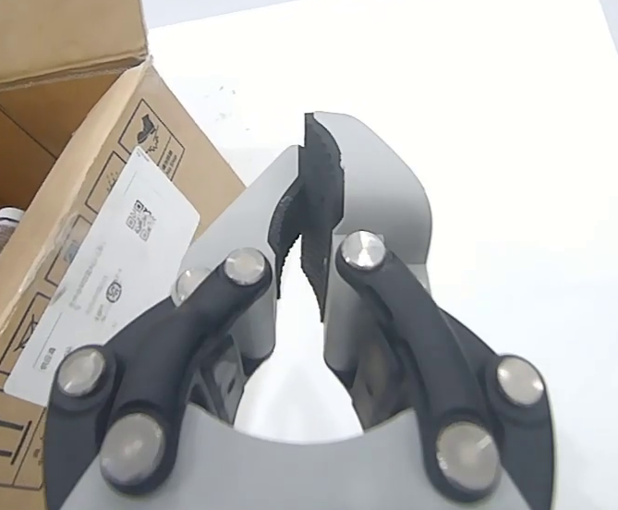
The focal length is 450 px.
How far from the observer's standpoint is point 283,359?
308mm

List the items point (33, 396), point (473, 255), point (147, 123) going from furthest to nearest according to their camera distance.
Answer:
point (473, 255), point (147, 123), point (33, 396)

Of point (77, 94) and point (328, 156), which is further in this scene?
point (77, 94)

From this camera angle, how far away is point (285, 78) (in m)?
0.436

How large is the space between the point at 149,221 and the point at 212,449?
215mm

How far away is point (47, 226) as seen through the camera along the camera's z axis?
0.673 feet

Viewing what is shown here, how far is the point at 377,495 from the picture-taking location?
6.1 cm

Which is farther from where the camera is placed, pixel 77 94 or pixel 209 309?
pixel 77 94

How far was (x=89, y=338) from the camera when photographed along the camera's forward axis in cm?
23.0

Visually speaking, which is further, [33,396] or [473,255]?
[473,255]

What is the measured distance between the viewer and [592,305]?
0.260 metres

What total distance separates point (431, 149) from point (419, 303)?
28.6cm

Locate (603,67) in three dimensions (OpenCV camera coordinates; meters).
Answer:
(0.234, -0.143, 0.318)

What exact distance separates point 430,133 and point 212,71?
0.913ft

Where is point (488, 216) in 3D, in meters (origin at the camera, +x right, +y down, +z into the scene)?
(0.121, -0.025, 0.303)

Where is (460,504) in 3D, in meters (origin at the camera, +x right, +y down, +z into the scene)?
(0.018, 0.030, 0.060)

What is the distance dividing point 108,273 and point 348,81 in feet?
0.915

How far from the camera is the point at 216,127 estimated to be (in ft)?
1.432

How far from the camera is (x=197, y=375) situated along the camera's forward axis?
76mm

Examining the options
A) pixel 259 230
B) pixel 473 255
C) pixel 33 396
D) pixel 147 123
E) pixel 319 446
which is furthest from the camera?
pixel 473 255

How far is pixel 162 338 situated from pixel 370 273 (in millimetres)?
36

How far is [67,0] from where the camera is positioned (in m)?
0.241

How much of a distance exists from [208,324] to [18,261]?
0.557ft
